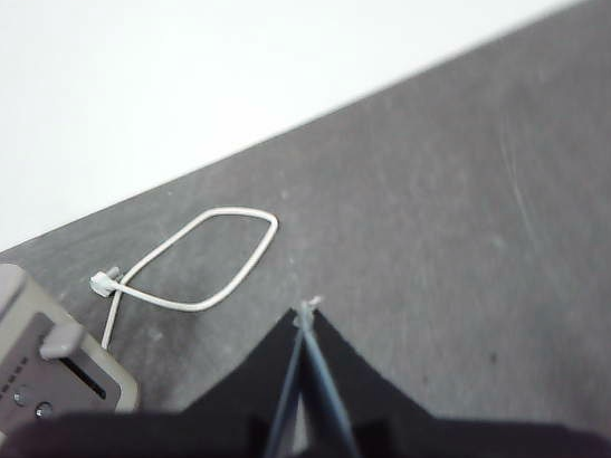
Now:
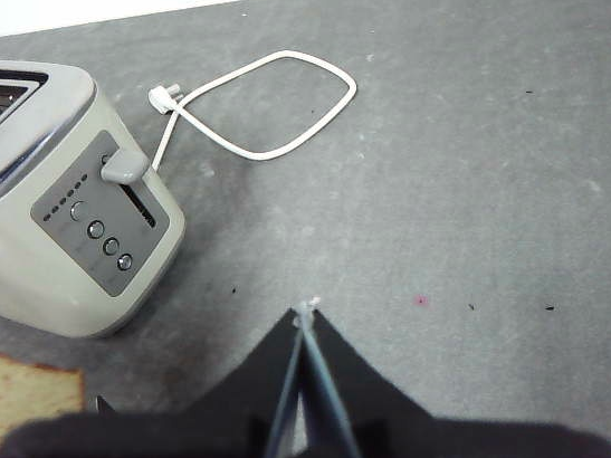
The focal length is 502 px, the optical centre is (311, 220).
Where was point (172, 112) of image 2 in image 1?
[115, 292]
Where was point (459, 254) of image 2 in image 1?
[401, 334]
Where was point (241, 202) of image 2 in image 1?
[193, 353]
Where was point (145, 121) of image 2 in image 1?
[91, 308]
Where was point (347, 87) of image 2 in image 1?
[270, 224]
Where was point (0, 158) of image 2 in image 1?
out of view
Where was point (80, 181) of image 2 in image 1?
[21, 365]
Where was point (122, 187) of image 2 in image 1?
[64, 362]
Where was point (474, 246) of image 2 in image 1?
[412, 323]
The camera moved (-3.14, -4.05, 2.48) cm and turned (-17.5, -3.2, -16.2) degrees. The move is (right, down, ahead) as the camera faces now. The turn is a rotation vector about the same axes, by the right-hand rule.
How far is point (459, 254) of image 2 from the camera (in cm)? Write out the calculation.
Same point in image 1: (401, 334)
Lens distortion: small
Corrected for the turn = (401, 334) rotated by (17.5, 3.2, 16.2) degrees = (414, 205)
Parallax in y = 205 - 254 = -49 px
Pixels from centre = 205 - 220 = -15 px
Depth = (focal length · move down - pixels from centre · move ahead) / parallax = (502 · (-4.05) - (-15) · 2.48) / (-49) = (-2033.1 - (-37.2)) / (-49) = -1995.9 / (-49) = 40.7 cm
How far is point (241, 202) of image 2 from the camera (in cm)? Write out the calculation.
Same point in image 1: (193, 353)
Lens distortion: small
Corrected for the turn = (193, 353) rotated by (17.5, 3.2, 16.2) degrees = (214, 165)
Parallax in y = 165 - 202 = -37 px
Pixels from centre = 165 - 220 = -55 px
Depth = (focal length · move down - pixels from centre · move ahead) / parallax = (502 · (-4.05) - (-55) · 2.48) / (-37) = (-2033.1 - (-136.4)) / (-37) = -1896.7 / (-37) = 51.3 cm
